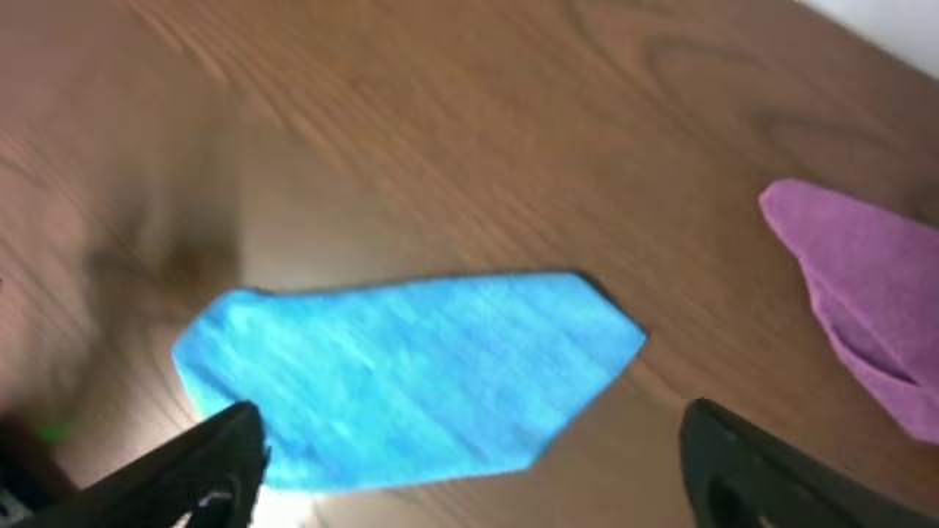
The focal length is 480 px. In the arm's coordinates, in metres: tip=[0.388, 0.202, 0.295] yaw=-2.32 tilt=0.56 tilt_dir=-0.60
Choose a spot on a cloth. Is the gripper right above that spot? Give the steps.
Cloth: pixel (418, 380)
Going straight down, the gripper lands at: (500, 349)
Gap right in the picture: about -0.067 m
Gap up in the picture: about -0.027 m
Picture right, in the arm's axes = (cos(yaw), sin(yaw)) = (cos(-2.32), sin(-2.32)) = (-0.681, -0.732)
Picture up, in the arm's axes = (-sin(yaw), cos(yaw)) = (0.732, -0.681)
Move = gap right * picture right + gap up * picture up = -0.067 * (-0.681, -0.732) + (-0.027) * (0.732, -0.681) = (0.026, 0.067) m
New position = tip + move = (0.388, 0.202) + (0.026, 0.067) = (0.414, 0.269) m
Length of the move = sqrt(0.026^2 + 0.067^2) = 0.072 m
Lined up (within 0.02 m)? 0.072 >= 0.02, so no
